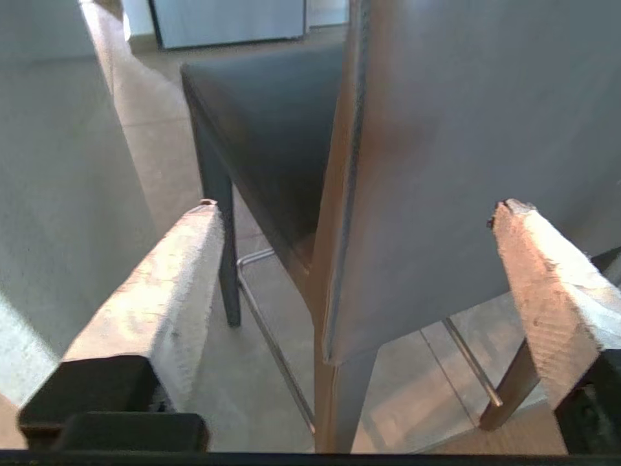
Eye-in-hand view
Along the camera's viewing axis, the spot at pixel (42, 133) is 32 cm out.
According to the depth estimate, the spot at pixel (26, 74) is 31 cm from the camera.
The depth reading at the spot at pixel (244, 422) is 78 cm.
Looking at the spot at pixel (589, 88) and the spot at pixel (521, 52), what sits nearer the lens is the spot at pixel (521, 52).
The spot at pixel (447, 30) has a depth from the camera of 15 cm.
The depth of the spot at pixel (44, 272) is 28 cm.
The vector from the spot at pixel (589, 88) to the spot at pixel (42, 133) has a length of 36 cm.
